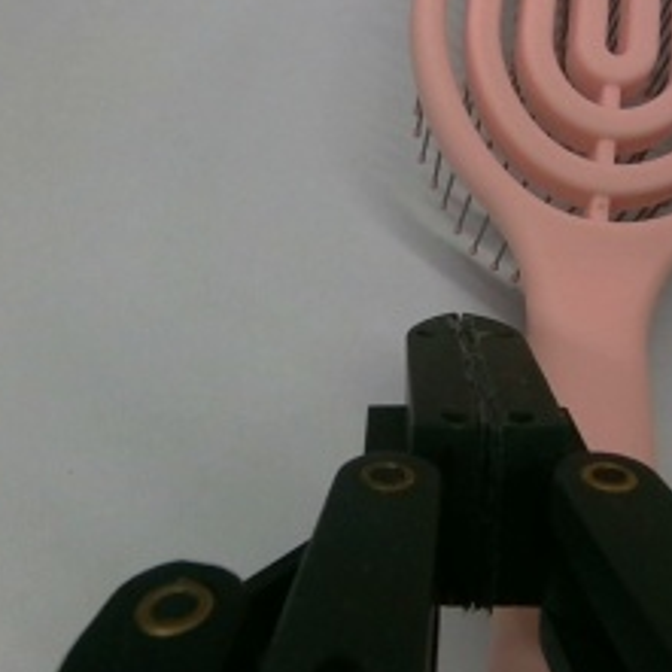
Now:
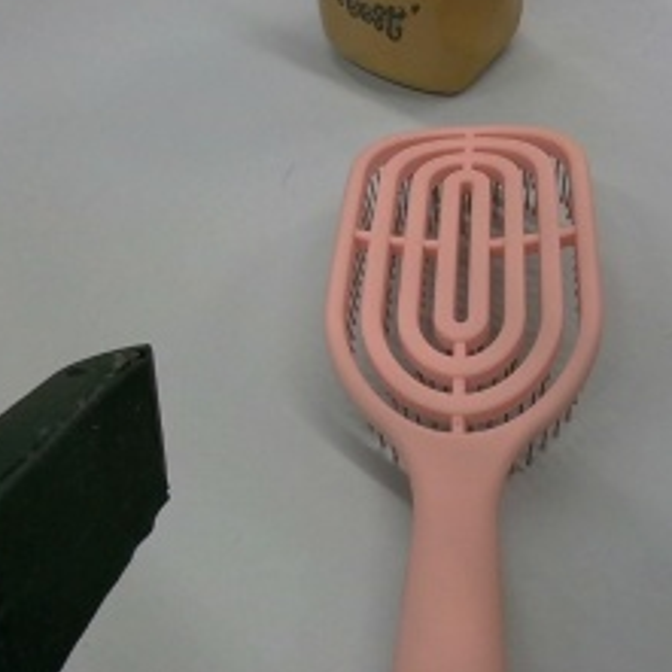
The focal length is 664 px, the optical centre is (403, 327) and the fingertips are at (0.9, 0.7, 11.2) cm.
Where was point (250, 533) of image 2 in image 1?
[277, 343]
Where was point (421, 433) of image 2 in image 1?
[546, 214]
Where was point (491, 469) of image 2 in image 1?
[647, 275]
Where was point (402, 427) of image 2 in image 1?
[521, 202]
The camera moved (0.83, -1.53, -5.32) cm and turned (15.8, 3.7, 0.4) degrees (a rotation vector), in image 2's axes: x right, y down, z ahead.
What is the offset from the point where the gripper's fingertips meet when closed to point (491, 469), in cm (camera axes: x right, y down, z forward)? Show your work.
Match in image 1: (647, 275)
Lens distortion: small
With the camera's turn undone = (647, 275) rotated by (-15.8, -3.7, -0.4) degrees = (603, 458)
Shift in x = 603 - 491 = 112 px
Pixels from centre = 603 - 403 = 200 px
Depth = (focal length * move right - pixels from centre * move ahead) / shift = (664 * 0.83 - 200 * (-5.32)) / 112 = (551.12 - (-1064)) / 112 = 1615.12 / 112 = 14.4 cm
Right of the camera = (x - centre x) * depth / focal length = (491 - 403) * 14.4 / 664 = 1.9 cm
Down from the camera = (y - centre y) * depth / focal length = (469 - 327) * 14.4 / 664 = 3.1 cm
From the fingertips = (right, down, depth) - fingertips = (1.9, 3.1, 14.4) - (0.9, 0.7, 11.2) = (1.0, 2.4, 3.2) cm
Between the fingers? no
